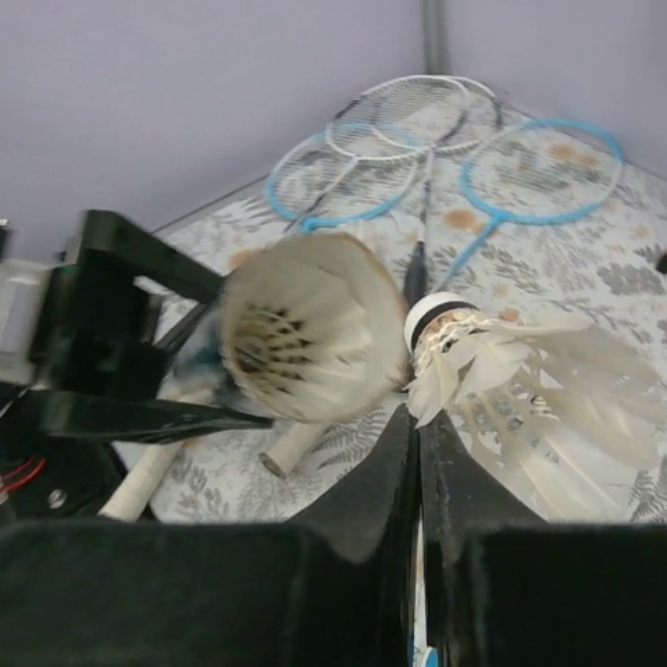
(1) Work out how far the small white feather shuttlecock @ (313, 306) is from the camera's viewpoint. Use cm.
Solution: 21.5 cm
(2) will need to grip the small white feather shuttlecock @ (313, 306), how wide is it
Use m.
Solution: 0.064 m
